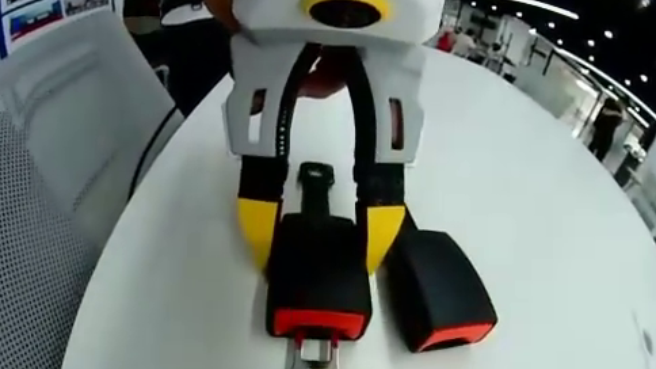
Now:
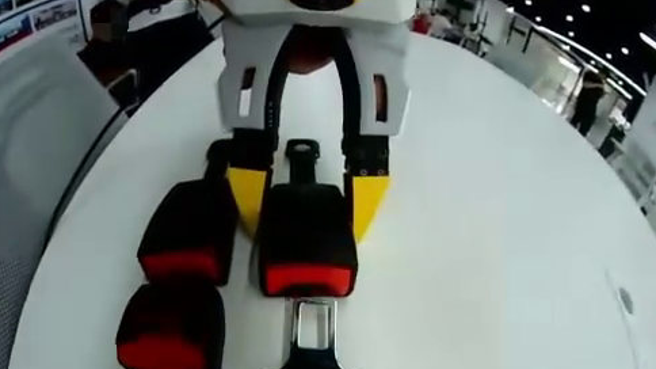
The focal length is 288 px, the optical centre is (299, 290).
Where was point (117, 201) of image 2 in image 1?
[192, 215]
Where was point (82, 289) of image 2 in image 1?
[159, 322]
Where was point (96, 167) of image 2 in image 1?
[156, 169]
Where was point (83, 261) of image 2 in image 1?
[156, 285]
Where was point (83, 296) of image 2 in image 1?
[162, 331]
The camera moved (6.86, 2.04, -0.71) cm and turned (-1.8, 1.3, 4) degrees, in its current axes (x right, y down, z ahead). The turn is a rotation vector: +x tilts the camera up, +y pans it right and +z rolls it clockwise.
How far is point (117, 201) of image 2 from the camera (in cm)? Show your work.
In image 1: (192, 215)
Lens distortion: too large to triangulate
Estimated depth ≈ 20.4 cm
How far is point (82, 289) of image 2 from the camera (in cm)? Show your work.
In image 1: (159, 322)
Lens distortion: too large to triangulate
Estimated depth ≈ 16.1 cm
